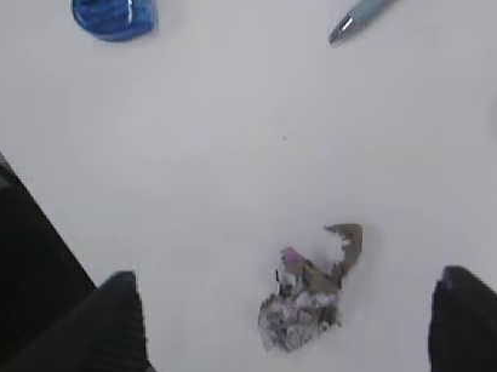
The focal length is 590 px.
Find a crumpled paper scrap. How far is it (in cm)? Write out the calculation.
Location: (310, 295)
Edges: (275, 275), (339, 294)
Apparent span = √((339 - 275)² + (294 - 275)²) = 67 px
Actual span ≈ 3.4 cm
Depth = focal length × actual span / apparent span = 590 × 3.4 / 67 = 29.9 cm
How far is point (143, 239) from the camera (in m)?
0.33
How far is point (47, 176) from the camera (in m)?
0.34
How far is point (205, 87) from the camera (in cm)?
33.1
